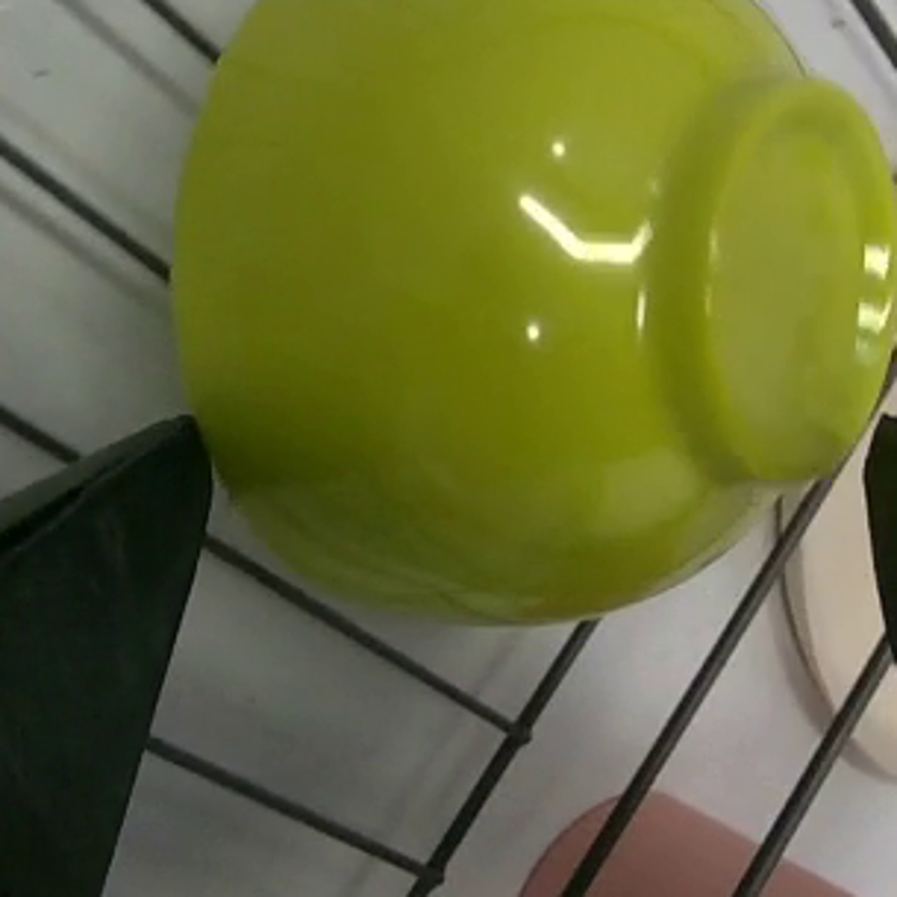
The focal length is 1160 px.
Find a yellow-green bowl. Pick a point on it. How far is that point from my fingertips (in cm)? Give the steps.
Where the fingertips would meet: pixel (532, 452), depth ≈ 14.9 cm
Yellow-green bowl: pixel (533, 286), depth ≈ 12.1 cm
Forward = object depth - fingertip depth = 12.1 - 14.9 = -2.8 cm
Right of the fingertips ≈ 0.1 cm
Down from the fingertips ≈ -2.1 cm
Straight-line distance = sqrt(forward^2 + right^2 + down^2) = sqrt((-2.8)^2 + 0.1^2 + (-2.1)^2) = 3.5 cm
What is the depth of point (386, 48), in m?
0.13
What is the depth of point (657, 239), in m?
0.12
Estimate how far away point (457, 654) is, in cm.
24.1
